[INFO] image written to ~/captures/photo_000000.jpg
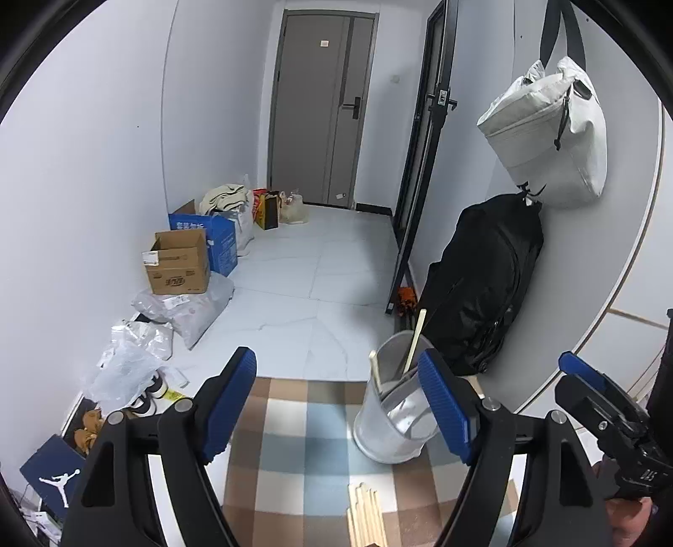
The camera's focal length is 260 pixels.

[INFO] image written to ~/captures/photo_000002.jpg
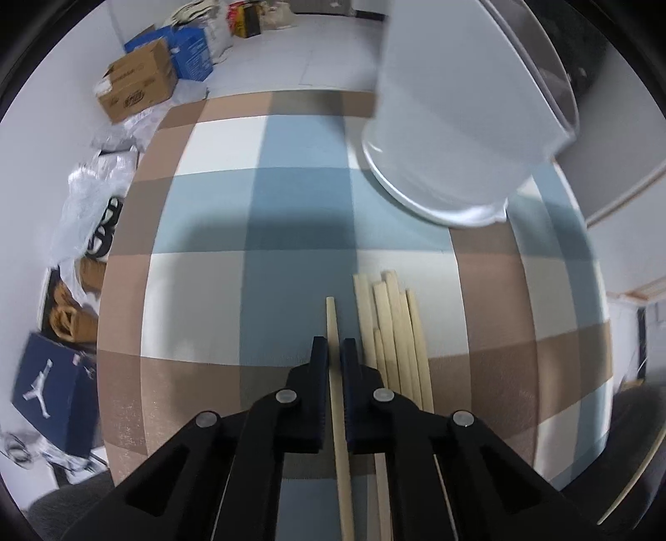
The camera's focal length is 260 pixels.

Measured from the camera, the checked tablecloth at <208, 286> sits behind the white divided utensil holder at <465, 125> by 2 inches.
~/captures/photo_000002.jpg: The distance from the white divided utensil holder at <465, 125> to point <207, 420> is 6 inches.
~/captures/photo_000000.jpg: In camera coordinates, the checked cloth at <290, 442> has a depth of 13 inches.
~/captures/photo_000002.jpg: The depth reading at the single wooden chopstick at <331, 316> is 5 inches.
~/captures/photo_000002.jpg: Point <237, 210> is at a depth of 6 inches.
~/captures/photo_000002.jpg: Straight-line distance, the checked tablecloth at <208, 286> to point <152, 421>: 3 inches.
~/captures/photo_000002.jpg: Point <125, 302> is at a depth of 5 inches.
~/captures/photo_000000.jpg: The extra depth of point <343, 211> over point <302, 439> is 80 inches.
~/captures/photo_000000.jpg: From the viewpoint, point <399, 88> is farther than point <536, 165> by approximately 57 inches.
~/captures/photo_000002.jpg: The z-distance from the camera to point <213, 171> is 6 inches.
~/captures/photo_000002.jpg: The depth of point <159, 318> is 5 inches.
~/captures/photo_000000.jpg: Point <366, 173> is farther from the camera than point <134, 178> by 59 inches.
